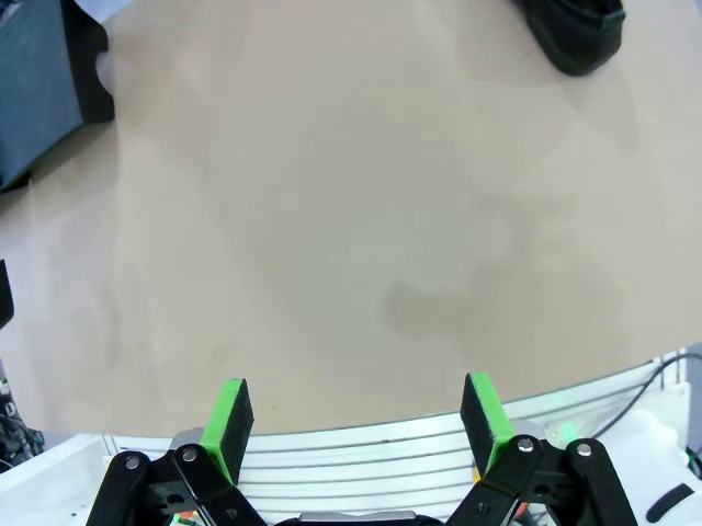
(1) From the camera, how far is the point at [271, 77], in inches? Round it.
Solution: 15 in
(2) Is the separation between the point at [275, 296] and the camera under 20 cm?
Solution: no
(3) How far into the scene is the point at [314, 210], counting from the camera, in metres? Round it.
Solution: 0.38 m
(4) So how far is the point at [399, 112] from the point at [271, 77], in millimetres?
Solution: 141 mm
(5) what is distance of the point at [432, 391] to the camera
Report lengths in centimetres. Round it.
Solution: 37 cm
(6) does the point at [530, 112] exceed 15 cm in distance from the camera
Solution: yes
